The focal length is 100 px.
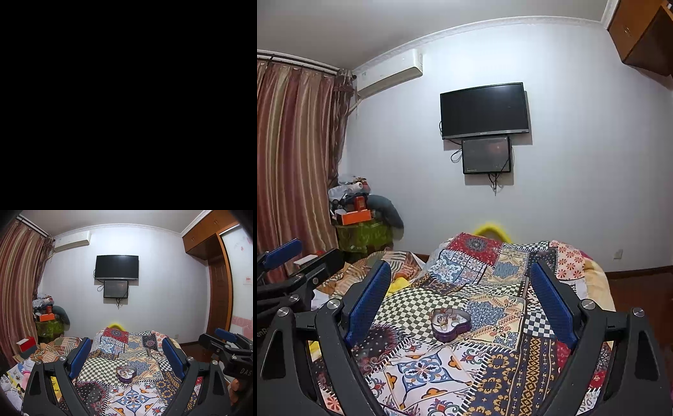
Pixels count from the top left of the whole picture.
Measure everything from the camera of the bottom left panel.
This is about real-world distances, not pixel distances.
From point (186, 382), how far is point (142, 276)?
1.673 m

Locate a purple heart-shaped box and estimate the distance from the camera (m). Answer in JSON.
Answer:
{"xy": [125, 373], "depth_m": 0.390}

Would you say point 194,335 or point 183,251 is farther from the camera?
point 194,335

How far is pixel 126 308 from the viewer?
164.6cm

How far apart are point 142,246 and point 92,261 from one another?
95.9cm

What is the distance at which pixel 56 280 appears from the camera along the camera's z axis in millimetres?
1515

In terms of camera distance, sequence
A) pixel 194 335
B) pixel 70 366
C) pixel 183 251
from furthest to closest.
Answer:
pixel 194 335 → pixel 183 251 → pixel 70 366

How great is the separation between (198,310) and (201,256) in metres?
1.245

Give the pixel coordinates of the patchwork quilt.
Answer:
[130, 398]

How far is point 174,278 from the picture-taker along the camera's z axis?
1.591m

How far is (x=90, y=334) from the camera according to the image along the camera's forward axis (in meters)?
1.686

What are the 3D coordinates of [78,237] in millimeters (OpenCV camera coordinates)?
(-930, -1430, 1282)

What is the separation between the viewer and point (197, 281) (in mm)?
1605

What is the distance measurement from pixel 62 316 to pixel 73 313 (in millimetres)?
232

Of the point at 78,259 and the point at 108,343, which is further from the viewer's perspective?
the point at 78,259

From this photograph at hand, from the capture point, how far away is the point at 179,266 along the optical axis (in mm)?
1561

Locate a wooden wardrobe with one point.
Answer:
(219, 286)

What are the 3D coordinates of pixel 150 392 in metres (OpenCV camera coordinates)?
(0.091, 0.303, 0.267)

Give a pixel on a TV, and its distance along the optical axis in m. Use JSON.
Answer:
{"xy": [116, 267], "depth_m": 1.477}

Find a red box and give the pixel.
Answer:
[26, 346]

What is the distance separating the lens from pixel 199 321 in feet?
5.687

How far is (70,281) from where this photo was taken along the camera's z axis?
5.041ft
